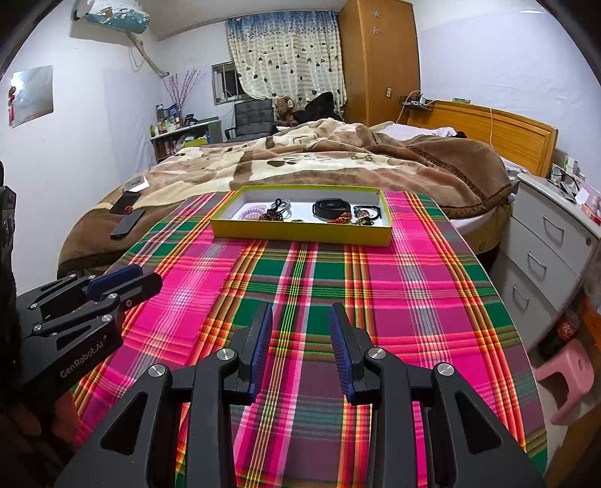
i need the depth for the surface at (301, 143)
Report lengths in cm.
Somewhere near 129.5 centimetres.
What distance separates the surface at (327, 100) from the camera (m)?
The camera is 2.217 metres from the surface at (327, 100).
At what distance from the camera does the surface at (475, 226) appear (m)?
Around 0.593 metres.
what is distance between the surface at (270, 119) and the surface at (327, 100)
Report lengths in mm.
~698 millimetres
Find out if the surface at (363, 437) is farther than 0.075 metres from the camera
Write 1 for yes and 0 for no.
1
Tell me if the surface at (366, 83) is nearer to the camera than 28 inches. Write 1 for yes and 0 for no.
0
